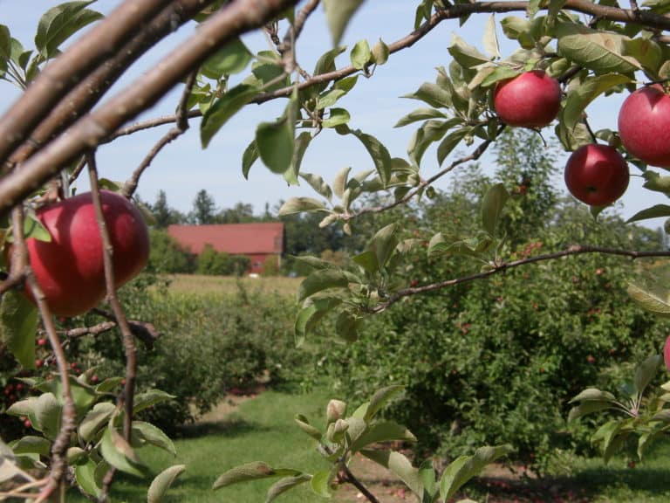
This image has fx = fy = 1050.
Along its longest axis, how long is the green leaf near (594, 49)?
~81 millimetres
